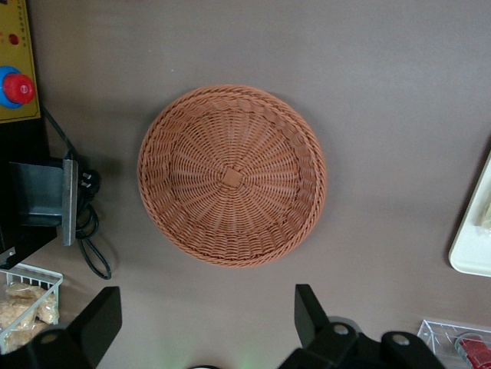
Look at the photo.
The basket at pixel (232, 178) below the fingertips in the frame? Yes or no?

No

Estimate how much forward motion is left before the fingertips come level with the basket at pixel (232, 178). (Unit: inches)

13.5in

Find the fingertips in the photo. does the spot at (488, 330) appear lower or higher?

Lower

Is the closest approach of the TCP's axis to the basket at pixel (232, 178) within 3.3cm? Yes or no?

Yes

